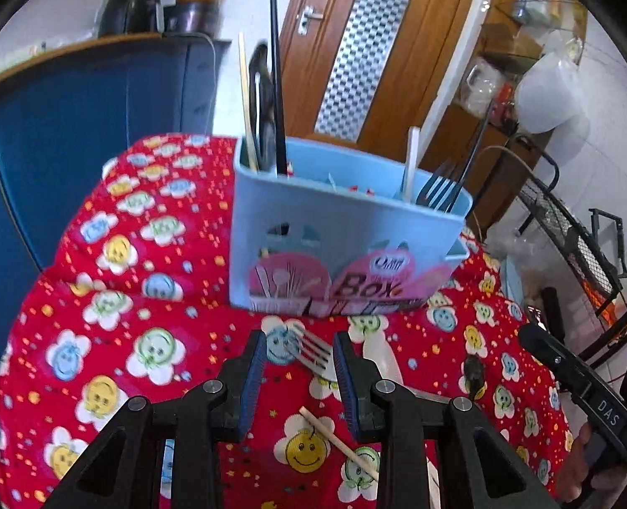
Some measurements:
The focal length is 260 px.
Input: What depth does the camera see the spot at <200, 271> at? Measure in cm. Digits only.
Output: 20.9
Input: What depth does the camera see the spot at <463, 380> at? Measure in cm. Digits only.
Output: 18.0
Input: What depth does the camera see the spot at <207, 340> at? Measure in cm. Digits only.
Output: 15.5
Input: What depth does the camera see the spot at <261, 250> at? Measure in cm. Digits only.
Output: 14.5
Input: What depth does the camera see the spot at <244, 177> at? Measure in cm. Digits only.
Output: 11.5
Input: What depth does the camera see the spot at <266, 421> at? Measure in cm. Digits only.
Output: 13.0
